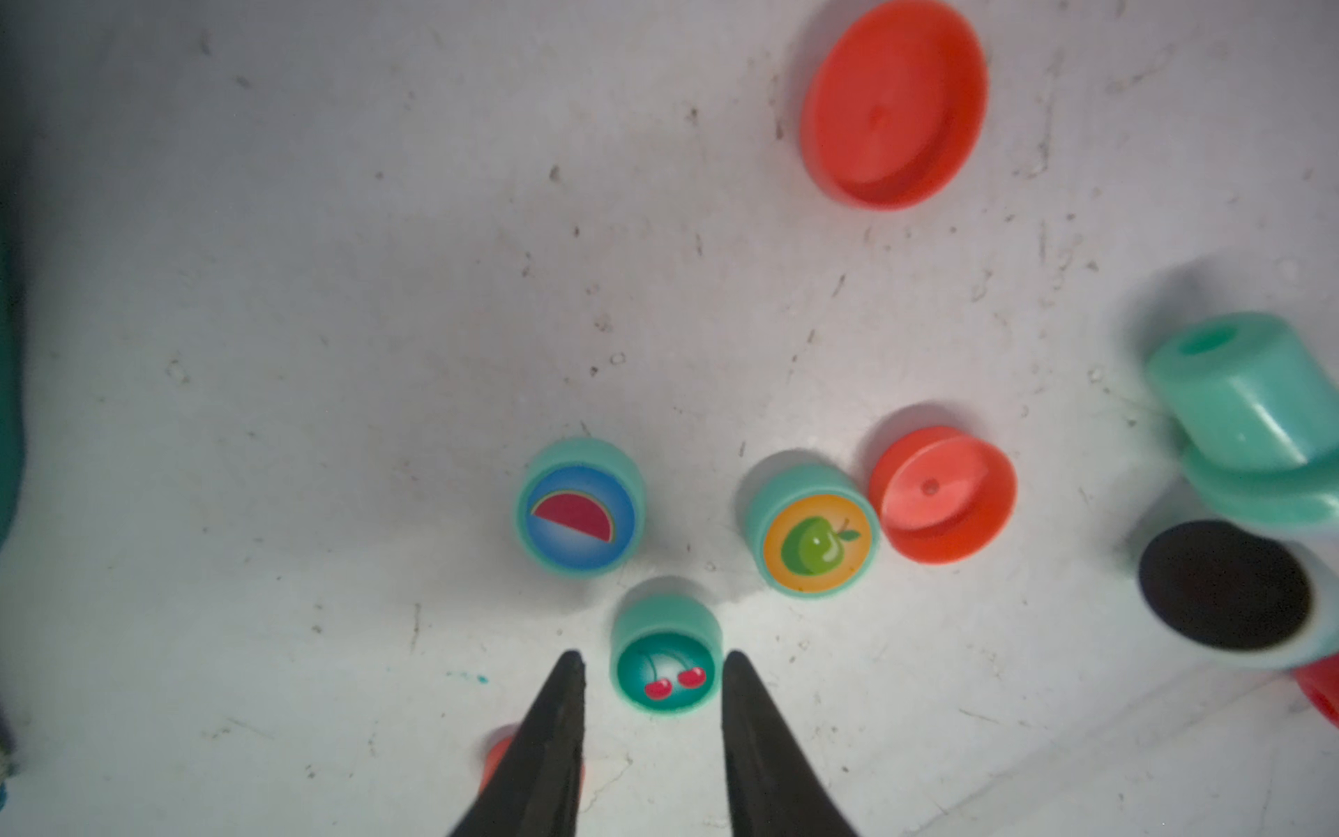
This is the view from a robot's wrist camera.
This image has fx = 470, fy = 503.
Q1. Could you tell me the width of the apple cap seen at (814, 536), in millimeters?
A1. Probably around 25 millimeters.

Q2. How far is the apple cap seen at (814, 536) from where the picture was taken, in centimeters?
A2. That's 9.6 centimeters.

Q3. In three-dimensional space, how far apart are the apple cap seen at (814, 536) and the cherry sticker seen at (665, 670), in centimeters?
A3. That's roughly 4.4 centimeters.

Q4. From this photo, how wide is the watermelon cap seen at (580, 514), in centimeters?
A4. Roughly 2.5 centimeters.

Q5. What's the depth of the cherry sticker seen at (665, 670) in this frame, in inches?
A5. Maybe 4.1 inches.

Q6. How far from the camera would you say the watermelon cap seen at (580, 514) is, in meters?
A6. I'd say 0.092 meters.

